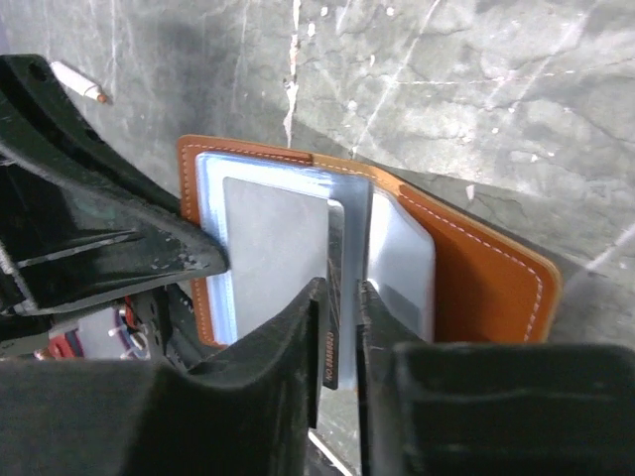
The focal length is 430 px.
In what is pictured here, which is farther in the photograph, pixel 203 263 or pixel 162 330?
pixel 162 330

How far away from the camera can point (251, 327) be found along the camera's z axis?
0.195 meters

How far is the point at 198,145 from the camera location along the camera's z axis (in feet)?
0.561

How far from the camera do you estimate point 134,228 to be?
18.5 centimetres

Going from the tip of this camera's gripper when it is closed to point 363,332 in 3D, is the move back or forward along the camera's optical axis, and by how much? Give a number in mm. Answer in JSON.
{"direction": "back", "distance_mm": 54}

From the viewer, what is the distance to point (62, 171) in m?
0.172

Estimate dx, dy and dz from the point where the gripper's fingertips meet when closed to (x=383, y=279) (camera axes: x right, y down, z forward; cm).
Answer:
(1.5, -0.4, -0.3)

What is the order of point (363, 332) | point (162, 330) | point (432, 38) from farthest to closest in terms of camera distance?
point (162, 330) → point (432, 38) → point (363, 332)

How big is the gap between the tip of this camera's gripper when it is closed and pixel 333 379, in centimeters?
4.8

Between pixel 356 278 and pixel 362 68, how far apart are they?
72mm

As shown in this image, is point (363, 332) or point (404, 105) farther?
point (404, 105)

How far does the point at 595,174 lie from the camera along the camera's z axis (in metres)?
0.096

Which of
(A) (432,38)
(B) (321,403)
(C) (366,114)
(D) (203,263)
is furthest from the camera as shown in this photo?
(B) (321,403)

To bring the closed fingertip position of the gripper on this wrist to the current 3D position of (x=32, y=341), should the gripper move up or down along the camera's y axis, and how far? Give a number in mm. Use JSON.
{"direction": "down", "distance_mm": 63}

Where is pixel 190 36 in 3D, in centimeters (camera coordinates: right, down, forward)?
(-6.2, -9.9, 21.5)

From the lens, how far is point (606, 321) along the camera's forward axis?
0.103 m

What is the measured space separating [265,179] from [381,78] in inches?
2.16

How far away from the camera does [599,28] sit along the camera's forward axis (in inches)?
3.43

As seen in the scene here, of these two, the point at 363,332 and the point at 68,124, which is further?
the point at 68,124

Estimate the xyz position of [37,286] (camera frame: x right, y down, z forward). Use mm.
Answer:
(-113, 19, 185)

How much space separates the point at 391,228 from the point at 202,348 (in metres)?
0.232

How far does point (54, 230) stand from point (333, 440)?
0.544ft

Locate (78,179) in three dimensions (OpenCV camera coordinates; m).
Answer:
(-0.091, -0.022, 0.173)

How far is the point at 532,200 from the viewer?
0.110 meters

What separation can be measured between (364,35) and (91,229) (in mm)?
134

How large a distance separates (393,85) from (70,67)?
34.3 centimetres

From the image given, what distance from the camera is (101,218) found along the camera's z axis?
0.185m
